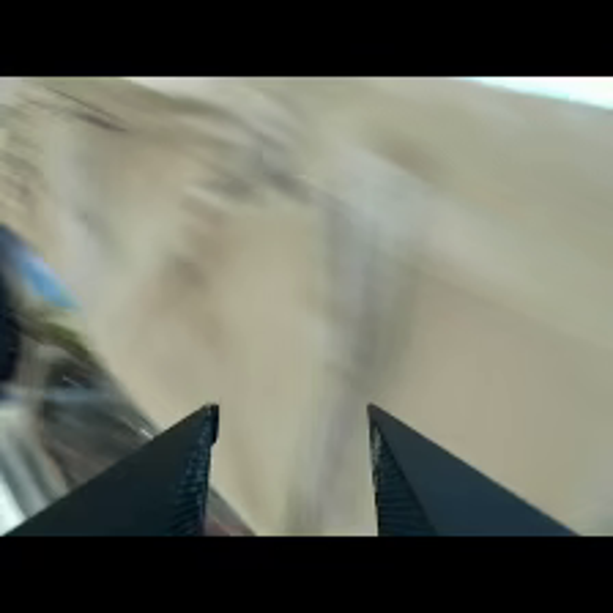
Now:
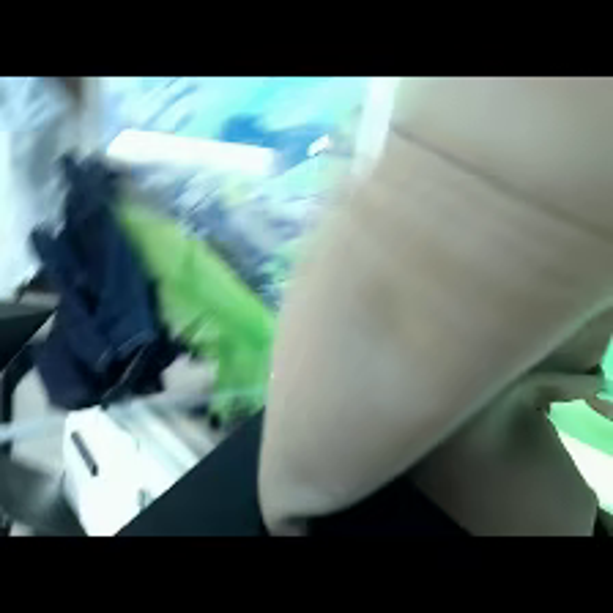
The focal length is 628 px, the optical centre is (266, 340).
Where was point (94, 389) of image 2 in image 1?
out of view
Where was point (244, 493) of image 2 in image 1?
on the gripper
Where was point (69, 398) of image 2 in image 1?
out of view
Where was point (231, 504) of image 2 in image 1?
on the gripper
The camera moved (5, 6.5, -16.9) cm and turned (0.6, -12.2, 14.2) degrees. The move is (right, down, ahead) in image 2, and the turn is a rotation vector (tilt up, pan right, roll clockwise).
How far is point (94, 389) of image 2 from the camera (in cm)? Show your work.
In image 1: out of view, so can't triangulate
Estimated depth: about 98.3 cm
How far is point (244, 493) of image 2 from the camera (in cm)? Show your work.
In image 1: it moves with the camera, so can't triangulate
Estimated depth: about 11.6 cm
